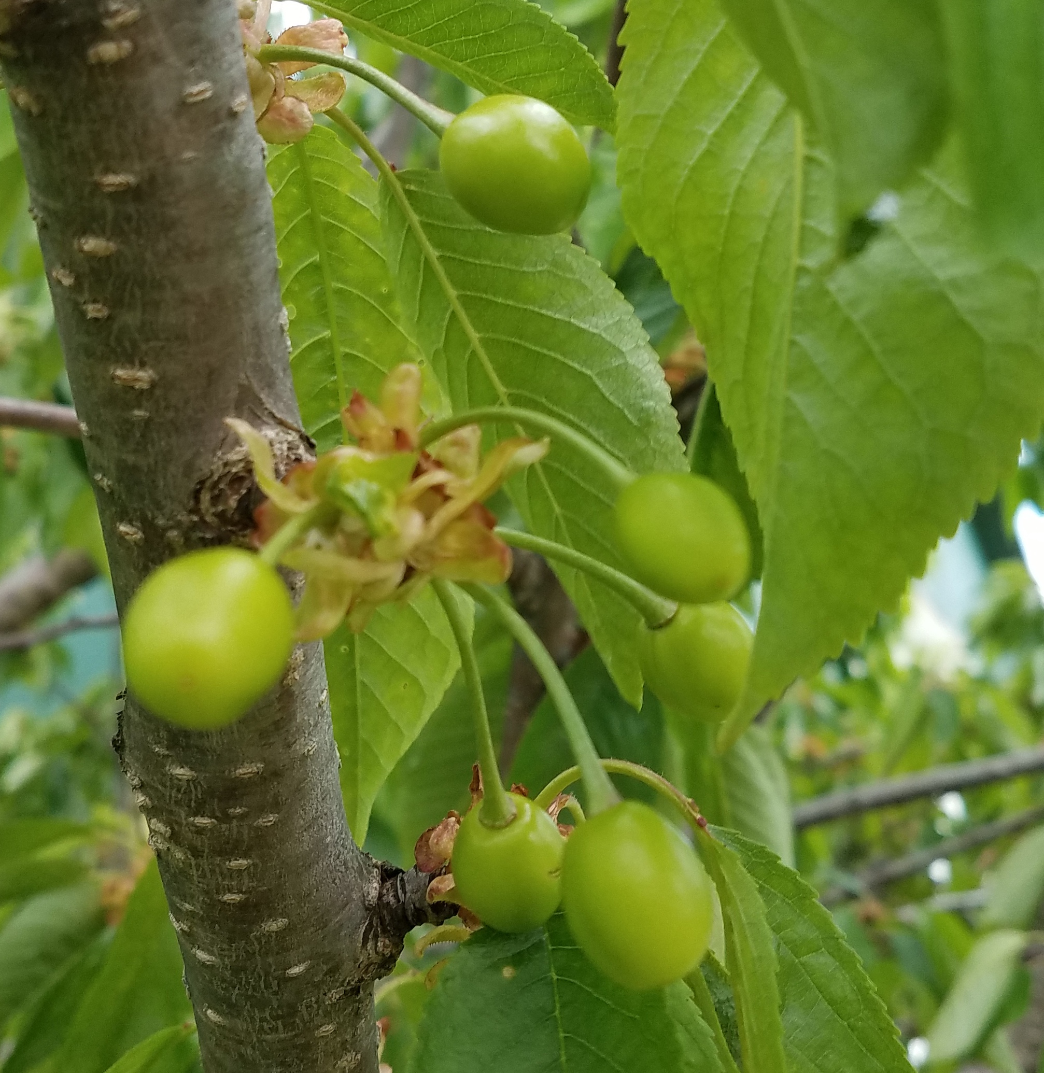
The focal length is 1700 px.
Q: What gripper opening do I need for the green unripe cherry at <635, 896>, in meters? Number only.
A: 0.013
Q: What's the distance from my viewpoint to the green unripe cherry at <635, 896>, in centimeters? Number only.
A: 12.0
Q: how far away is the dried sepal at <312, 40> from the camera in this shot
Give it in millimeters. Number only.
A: 153
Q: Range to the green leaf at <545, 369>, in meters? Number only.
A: 0.158
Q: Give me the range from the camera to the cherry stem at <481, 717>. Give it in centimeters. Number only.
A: 13.6
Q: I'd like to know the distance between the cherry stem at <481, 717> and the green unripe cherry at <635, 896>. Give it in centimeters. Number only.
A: 2.2
